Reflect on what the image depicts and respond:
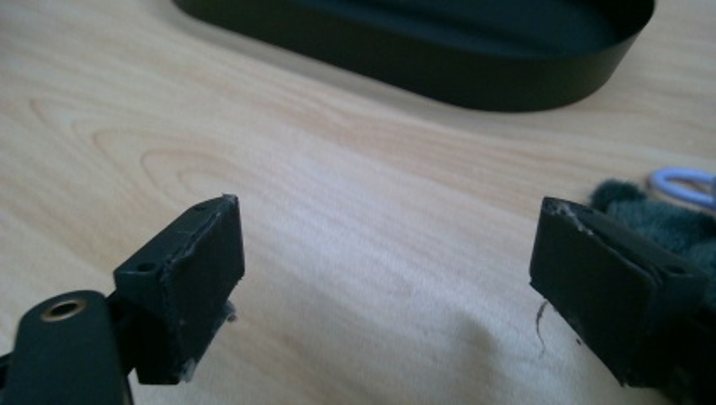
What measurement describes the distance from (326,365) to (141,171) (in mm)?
111

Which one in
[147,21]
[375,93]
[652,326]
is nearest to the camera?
[652,326]

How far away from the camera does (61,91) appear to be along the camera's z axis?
18.3 centimetres

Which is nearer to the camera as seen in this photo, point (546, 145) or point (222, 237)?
point (222, 237)

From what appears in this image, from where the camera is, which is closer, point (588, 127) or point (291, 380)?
point (291, 380)

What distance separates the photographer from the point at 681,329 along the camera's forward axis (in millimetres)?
61

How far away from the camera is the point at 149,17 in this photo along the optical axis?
0.733 ft

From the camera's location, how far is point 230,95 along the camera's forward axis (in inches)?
7.13

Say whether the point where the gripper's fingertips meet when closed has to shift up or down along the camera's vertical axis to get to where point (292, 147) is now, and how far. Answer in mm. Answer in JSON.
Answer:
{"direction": "up", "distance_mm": 30}

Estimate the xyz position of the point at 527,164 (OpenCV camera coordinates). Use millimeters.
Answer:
(72, -16, 155)

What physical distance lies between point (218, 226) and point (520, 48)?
19.2cm

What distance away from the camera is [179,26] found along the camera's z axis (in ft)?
0.716

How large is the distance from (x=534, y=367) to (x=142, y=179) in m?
0.158

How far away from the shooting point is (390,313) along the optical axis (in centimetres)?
11.8

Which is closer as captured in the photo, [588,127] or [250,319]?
[250,319]

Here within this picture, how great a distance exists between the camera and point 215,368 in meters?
0.108

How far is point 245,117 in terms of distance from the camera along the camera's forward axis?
17.2 cm

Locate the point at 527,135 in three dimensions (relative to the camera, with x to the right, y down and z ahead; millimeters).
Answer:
(77, -30, 164)

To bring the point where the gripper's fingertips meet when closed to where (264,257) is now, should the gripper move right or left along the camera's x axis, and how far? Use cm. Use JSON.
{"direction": "left", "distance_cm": 4.2}

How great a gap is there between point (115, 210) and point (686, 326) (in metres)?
0.170

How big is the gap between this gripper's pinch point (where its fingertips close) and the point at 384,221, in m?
0.026

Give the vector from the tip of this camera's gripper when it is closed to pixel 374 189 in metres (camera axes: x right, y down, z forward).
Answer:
(-0.002, -0.011, 0.035)

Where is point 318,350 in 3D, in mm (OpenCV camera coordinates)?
(-12, 45, 111)

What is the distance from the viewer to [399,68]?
174 mm

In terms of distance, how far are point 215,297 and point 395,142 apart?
0.348 feet

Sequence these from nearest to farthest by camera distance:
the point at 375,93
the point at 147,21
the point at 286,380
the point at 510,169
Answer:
the point at 286,380
the point at 510,169
the point at 375,93
the point at 147,21

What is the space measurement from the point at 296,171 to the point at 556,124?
0.121 m
